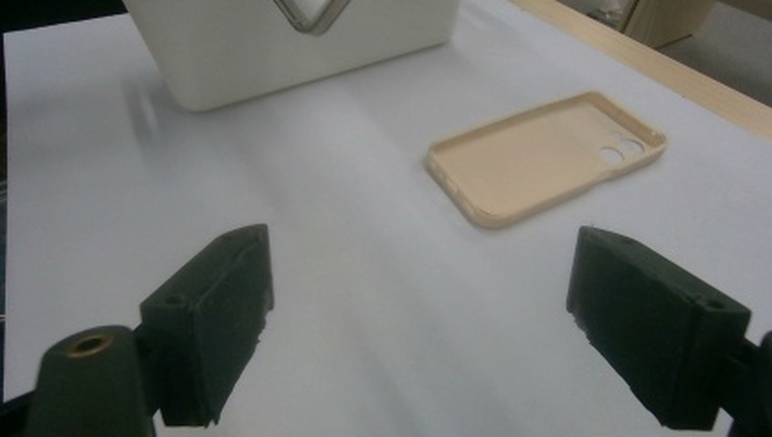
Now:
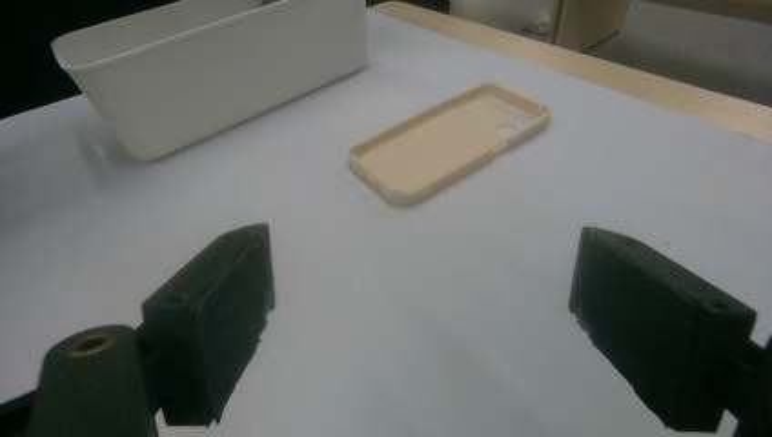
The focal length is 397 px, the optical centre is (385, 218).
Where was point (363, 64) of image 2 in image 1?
[446, 38]
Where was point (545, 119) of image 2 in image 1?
[659, 151]
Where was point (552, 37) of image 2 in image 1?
[621, 28]
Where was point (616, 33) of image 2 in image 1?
[688, 36]
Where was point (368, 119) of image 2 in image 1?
[449, 108]
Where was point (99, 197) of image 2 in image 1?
[136, 146]
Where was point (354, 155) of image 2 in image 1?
[433, 153]
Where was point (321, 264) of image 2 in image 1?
[387, 285]
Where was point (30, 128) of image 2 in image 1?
[66, 45]
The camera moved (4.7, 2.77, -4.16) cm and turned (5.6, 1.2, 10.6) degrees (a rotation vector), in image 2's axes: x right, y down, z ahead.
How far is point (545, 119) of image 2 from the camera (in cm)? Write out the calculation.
Same point in image 1: (659, 151)
Lens distortion: small
With the camera's turn undone = (659, 151) rotated by (-5.6, -1.2, -10.6) degrees = (629, 144)
Disparity in x = 629 - 545 = 84 px
Pixels from centre = 629 - 385 = 244 px
Depth = (focal length × move right - pixels from centre × move ahead) / disparity = (397 × 4.7 - 244 × (-4.16)) / 84 = (1865.9 - (-1015.04)) / 84 = 2880.94 / 84 = 34.3 cm
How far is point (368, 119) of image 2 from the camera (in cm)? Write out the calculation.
Same point in image 1: (449, 108)
Lens distortion: small
With the camera's turn undone = (449, 108) rotated by (-5.6, -1.2, -10.6) degrees = (422, 140)
Disparity in x = 422 - 368 = 54 px
Pixels from centre = 422 - 385 = 37 px
Depth = (focal length × move right - pixels from centre × move ahead) / disparity = (397 × 4.7 - 37 × (-4.16)) / 54 = (1865.9 - (-153.92)) / 54 = 2019.82 / 54 = 37.4 cm
